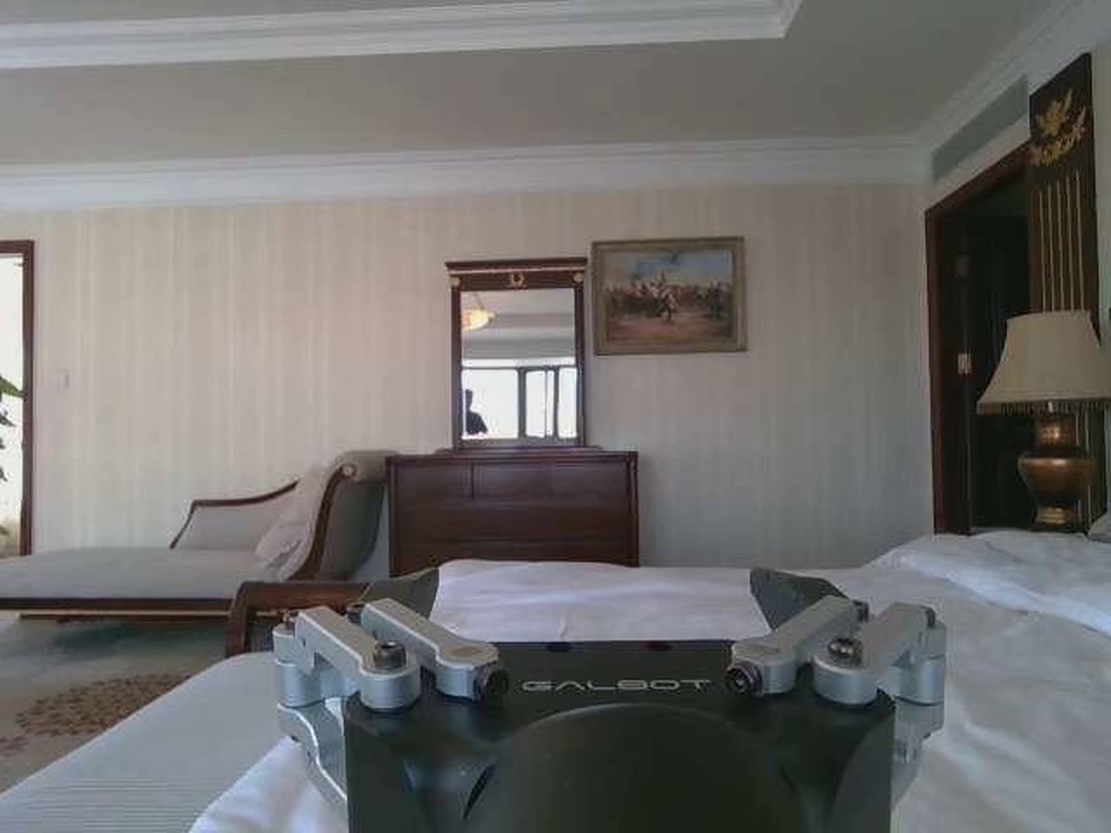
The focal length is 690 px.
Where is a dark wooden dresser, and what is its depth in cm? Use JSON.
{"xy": [518, 504], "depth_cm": 310.3}
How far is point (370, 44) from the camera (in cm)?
266.7
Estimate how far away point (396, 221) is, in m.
3.637
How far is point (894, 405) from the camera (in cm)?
352.9
